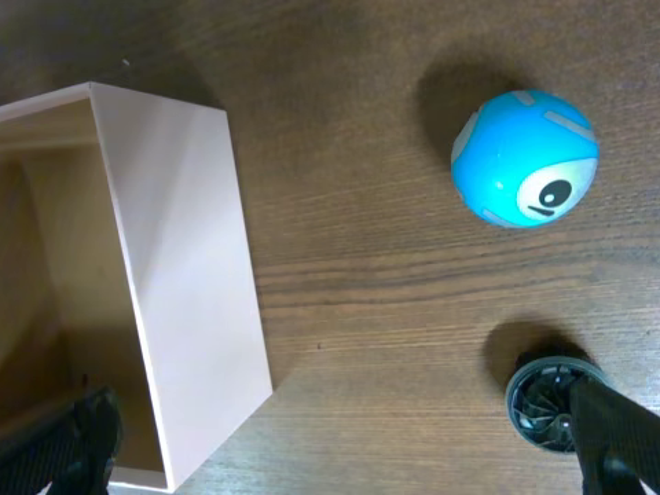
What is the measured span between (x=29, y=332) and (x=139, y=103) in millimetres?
223

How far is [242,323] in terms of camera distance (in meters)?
0.269

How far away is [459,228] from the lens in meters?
0.243

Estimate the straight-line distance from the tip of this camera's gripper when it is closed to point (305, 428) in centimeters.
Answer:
22.0

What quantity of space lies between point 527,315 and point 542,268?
27 millimetres

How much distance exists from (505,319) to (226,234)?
165 millimetres

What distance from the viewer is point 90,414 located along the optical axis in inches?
3.35

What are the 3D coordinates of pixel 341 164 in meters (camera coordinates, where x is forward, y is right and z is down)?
(0.260, 0.007, -0.048)

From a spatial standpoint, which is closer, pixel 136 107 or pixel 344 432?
pixel 136 107

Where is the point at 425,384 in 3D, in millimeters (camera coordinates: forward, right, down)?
(264, 57, 81)

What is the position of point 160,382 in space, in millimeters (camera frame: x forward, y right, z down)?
(198, -75, 60)

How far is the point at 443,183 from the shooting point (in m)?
0.242

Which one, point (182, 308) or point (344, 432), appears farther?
point (344, 432)

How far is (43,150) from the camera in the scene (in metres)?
0.317

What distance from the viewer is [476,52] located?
0.226 metres

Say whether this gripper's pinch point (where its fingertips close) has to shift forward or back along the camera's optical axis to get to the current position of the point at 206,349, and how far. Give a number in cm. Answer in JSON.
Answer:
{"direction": "forward", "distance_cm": 13.9}

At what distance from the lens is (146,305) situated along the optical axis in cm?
19.5

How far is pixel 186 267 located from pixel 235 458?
6.77 inches

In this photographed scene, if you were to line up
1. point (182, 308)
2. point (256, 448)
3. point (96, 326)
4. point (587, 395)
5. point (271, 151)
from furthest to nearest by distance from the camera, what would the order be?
point (96, 326), point (256, 448), point (271, 151), point (182, 308), point (587, 395)

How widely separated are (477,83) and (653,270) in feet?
0.417

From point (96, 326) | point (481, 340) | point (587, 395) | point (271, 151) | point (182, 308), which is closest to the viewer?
point (587, 395)

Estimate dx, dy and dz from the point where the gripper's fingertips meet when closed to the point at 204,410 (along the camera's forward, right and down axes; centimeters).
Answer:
(13.1, -6.4, 4.8)

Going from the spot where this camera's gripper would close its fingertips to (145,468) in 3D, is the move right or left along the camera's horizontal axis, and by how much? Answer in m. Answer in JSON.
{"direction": "left", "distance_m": 0.092}

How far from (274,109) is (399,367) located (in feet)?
0.566

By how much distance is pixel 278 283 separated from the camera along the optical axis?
0.286 metres

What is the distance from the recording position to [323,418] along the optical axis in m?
0.291

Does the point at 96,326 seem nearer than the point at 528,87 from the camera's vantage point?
No
